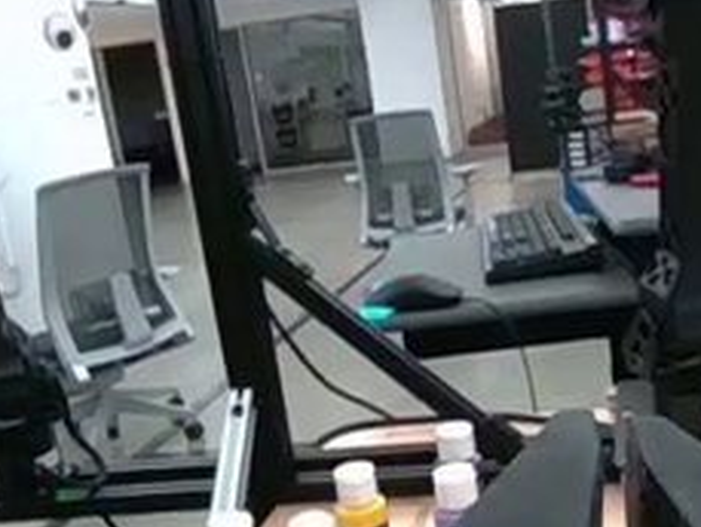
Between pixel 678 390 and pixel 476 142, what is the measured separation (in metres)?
4.69

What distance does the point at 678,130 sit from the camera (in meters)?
0.70

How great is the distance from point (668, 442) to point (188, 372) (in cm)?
375.2

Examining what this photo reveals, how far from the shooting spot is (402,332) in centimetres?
122.2

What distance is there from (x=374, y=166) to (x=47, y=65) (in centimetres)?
140.6

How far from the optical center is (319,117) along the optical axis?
5462 millimetres

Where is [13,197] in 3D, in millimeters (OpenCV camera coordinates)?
(-1219, -241, 3965)

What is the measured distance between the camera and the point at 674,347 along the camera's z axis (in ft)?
2.45

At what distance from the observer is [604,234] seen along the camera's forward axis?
1.33 m

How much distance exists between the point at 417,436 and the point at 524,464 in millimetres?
897

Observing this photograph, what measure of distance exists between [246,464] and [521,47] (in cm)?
438.9

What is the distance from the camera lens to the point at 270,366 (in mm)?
879

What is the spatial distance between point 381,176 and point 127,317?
1453mm

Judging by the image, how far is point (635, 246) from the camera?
1.23 meters

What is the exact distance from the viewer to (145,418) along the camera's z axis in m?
3.52

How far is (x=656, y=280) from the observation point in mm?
768

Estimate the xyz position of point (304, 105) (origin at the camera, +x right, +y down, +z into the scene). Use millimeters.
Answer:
(-221, -836, 5454)

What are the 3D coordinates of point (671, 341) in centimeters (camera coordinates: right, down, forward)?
(24.8, 6.0, 74.4)
